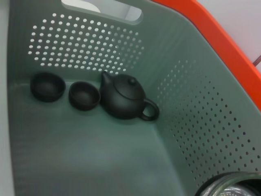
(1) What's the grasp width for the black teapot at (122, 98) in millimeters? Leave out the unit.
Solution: 81
